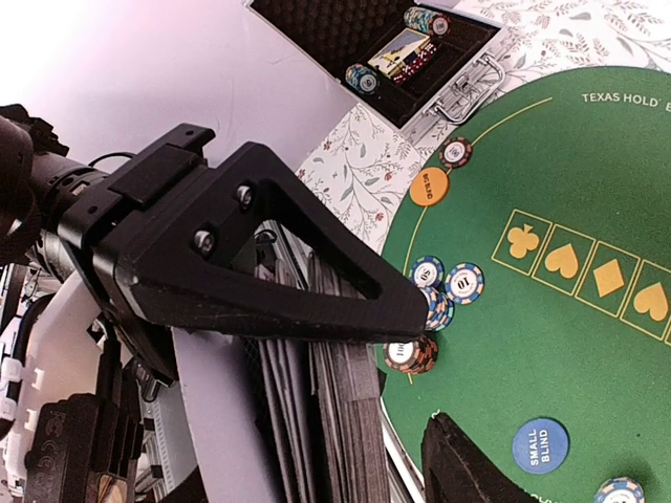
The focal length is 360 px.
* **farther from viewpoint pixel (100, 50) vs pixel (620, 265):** pixel (100, 50)
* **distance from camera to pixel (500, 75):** 37.3 centimetres
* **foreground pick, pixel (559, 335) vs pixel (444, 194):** pixel (559, 335)
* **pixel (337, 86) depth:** 58.4 centimetres
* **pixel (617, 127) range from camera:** 26.3 centimetres
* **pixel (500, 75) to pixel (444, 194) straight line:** 17.4 centimetres
